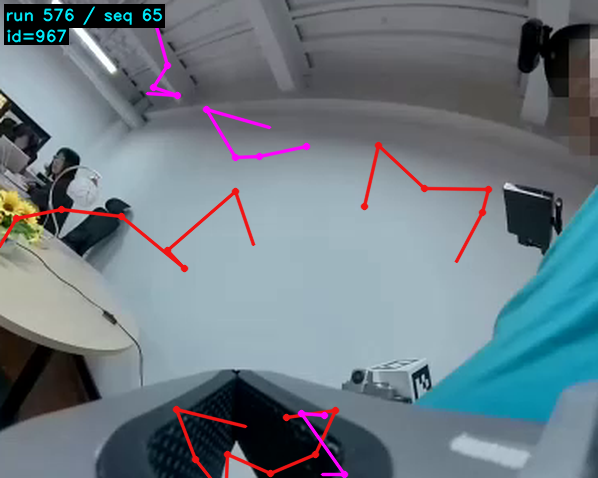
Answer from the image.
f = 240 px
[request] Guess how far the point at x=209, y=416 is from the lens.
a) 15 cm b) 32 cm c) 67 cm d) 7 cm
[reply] d) 7 cm
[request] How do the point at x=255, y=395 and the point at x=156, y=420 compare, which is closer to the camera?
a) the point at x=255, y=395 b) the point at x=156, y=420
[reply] b) the point at x=156, y=420
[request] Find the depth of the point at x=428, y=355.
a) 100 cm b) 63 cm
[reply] a) 100 cm
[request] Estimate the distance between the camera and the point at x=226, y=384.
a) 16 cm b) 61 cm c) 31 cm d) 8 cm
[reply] d) 8 cm
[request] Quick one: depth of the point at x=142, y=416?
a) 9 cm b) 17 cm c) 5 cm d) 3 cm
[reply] c) 5 cm
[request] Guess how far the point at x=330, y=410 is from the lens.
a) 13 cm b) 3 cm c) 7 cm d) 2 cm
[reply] c) 7 cm
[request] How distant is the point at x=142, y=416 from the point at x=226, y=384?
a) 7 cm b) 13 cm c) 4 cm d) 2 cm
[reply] c) 4 cm
